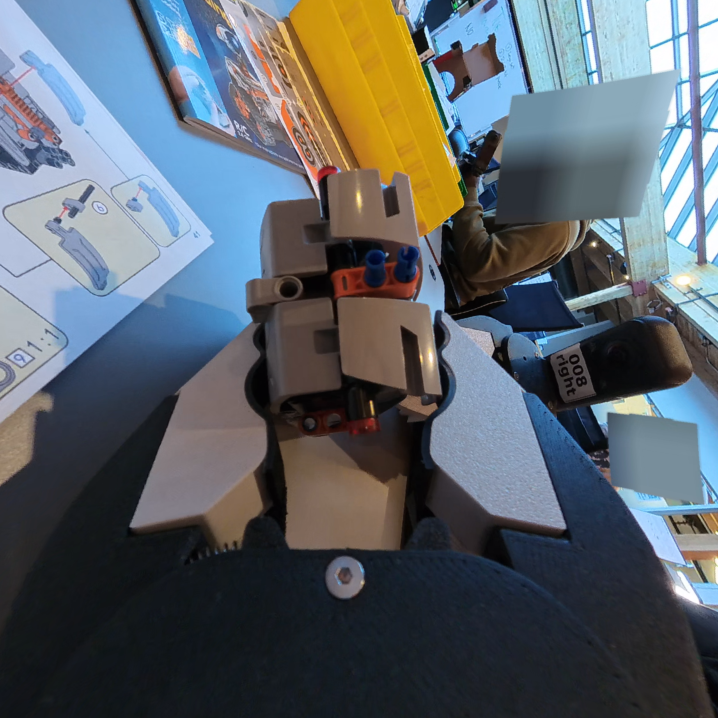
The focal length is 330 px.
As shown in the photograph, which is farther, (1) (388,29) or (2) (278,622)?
(1) (388,29)

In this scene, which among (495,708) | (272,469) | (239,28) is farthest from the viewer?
(239,28)

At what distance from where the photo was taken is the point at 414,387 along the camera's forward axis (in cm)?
8.4

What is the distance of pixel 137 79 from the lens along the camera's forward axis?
15.0cm

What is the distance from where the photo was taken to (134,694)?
1.63 inches

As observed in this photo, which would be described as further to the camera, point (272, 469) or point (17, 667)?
point (272, 469)

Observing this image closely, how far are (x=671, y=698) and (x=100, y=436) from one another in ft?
0.441

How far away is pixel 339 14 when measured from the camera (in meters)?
0.332

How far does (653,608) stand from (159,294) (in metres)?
0.161

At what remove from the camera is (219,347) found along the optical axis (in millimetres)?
152

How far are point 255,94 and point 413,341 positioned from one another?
26.3 cm

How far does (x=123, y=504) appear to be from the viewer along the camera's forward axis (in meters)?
0.065

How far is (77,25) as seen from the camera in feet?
0.426

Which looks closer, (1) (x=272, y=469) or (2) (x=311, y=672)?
(2) (x=311, y=672)

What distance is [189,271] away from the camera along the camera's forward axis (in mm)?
147

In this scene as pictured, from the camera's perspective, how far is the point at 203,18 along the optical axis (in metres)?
0.202

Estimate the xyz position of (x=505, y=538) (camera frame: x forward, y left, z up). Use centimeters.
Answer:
(6.0, -2.6, -3.1)

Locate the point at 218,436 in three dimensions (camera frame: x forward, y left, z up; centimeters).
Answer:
(7.9, 3.3, -1.8)

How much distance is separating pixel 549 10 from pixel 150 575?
762.6 cm

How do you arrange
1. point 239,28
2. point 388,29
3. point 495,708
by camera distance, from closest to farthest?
point 495,708 → point 239,28 → point 388,29

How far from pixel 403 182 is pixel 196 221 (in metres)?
0.112

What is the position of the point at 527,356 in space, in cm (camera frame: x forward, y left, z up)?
(26.1, -13.2, 0.3)

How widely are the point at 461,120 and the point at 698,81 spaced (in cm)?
411.7
